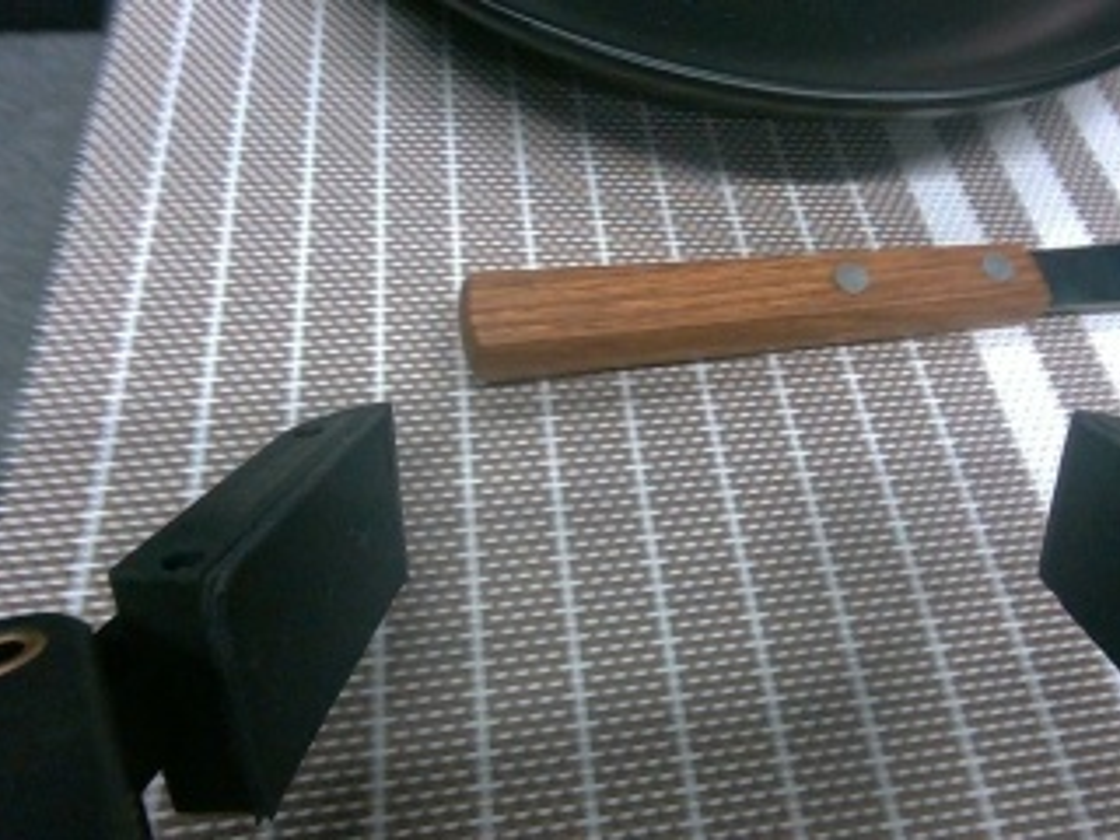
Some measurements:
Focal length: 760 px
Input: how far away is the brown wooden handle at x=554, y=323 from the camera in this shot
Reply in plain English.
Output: In this image, the depth of the brown wooden handle at x=554, y=323 is roughly 0.113 m.
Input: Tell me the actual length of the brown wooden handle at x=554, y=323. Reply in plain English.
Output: The physical length of the brown wooden handle at x=554, y=323 comes to roughly 0.098 m.
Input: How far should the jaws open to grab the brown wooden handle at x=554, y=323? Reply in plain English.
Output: The physical width of the brown wooden handle at x=554, y=323 comes out to 0.015 m.
